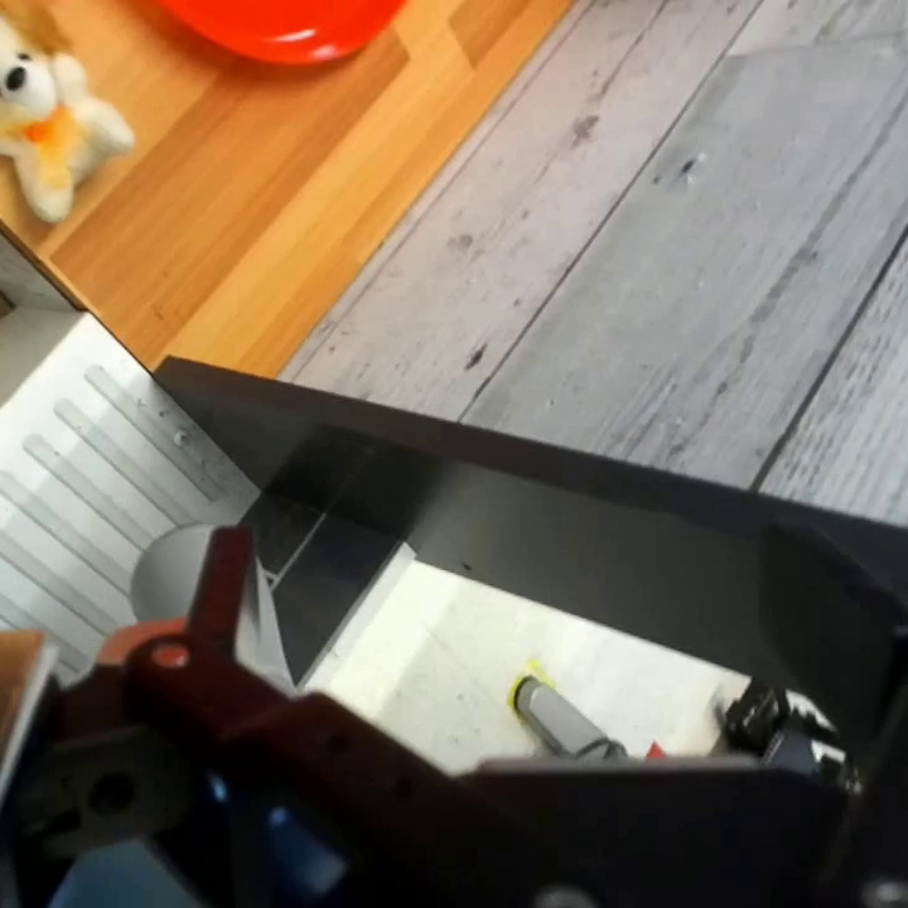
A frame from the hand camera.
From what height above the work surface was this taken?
36.0 cm.

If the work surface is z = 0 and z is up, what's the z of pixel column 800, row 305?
21.1 cm.

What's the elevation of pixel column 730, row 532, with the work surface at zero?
25.2 cm.

